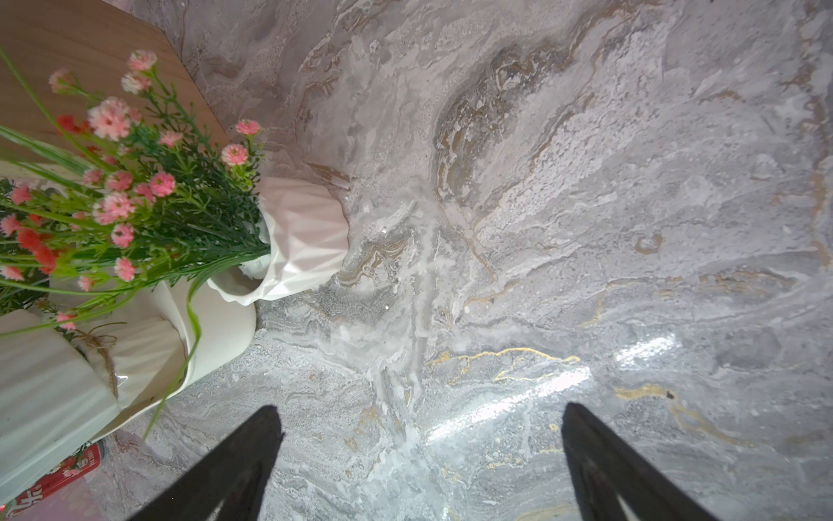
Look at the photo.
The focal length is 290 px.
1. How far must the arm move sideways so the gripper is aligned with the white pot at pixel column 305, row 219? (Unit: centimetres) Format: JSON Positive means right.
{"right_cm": -8.3}
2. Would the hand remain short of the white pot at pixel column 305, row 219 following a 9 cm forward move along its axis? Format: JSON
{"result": true}
